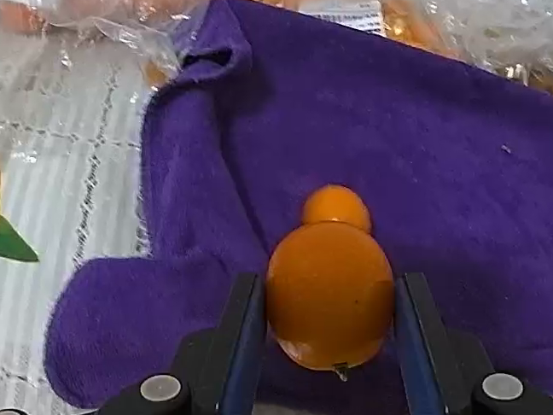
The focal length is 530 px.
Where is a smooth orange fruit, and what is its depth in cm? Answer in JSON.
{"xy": [329, 280], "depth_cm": 11.4}
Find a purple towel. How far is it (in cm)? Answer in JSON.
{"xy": [486, 180], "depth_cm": 32.6}
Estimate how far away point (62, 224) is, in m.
0.20
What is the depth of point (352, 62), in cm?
32.5
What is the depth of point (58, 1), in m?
0.25
